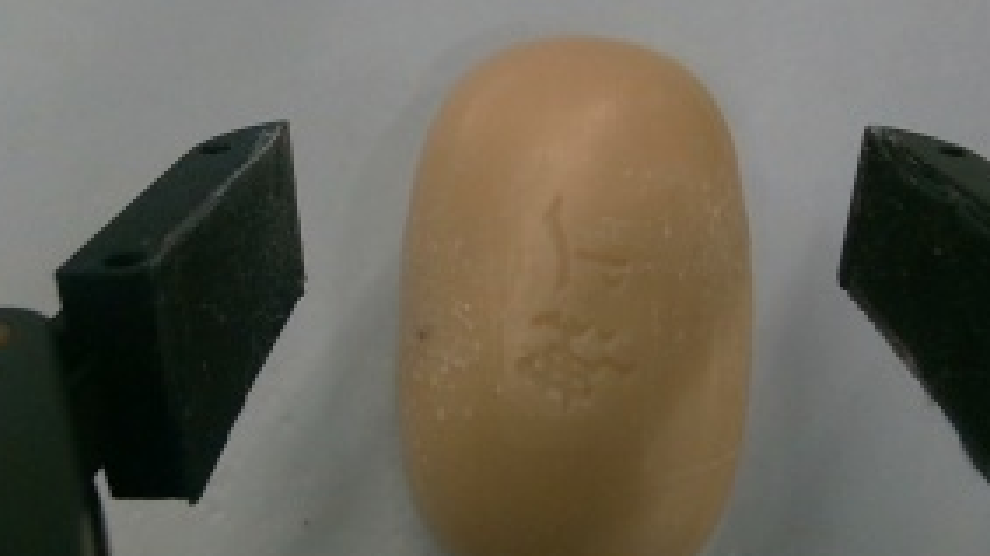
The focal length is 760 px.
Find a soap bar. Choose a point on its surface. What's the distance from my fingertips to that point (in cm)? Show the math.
Where the fingertips would meet: pixel (558, 156), depth ~ 10.8 cm
Soap bar: pixel (578, 246), depth ~ 11.8 cm
Forward = object depth - fingertip depth = 11.8 - 10.8 = 1.0 cm
Right of the fingertips ~ 0.4 cm
Down from the fingertips ~ 1.3 cm
Distance = sqrt(forward**2 + right**2 + down**2) = sqrt(1.0**2 + 0.4**2 + 1.3**2) = 1.7 cm
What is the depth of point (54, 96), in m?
0.151
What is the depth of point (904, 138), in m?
0.098
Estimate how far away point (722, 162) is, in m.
0.127
